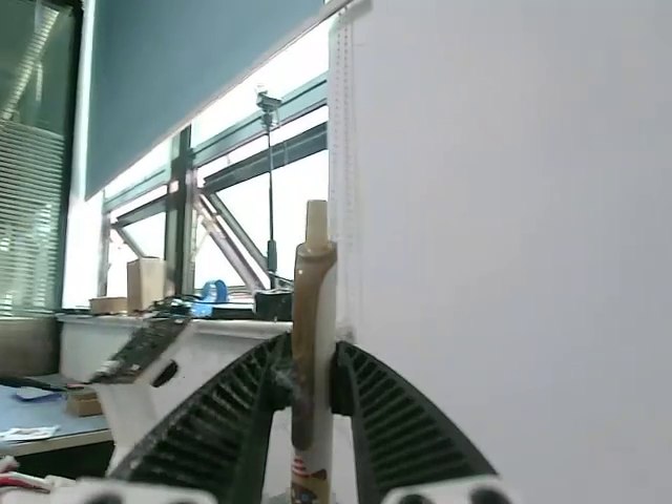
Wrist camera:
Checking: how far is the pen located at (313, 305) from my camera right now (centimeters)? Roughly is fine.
12 cm
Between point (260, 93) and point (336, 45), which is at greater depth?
point (260, 93)
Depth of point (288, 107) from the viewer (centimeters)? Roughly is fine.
113 cm
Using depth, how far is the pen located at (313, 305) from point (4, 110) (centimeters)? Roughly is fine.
237 cm
